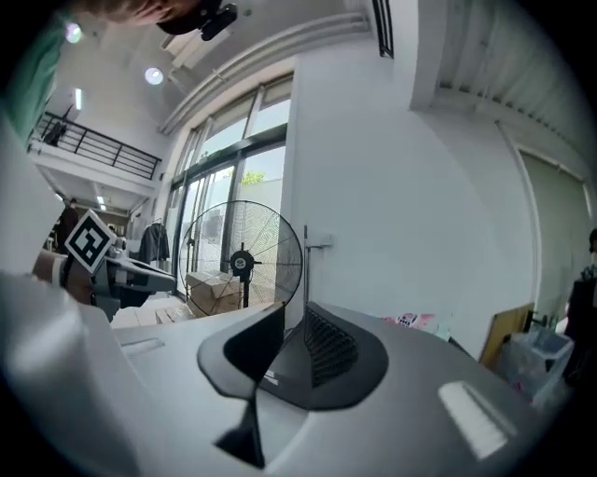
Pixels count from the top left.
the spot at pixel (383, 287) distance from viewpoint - 73.8 centimeters
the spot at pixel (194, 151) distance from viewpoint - 262.2 centimeters
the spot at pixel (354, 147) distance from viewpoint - 91.9 centimeters
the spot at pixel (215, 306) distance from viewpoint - 98.8 centimeters
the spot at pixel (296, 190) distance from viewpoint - 106.0 centimeters
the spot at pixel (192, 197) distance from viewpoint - 232.7 centimeters
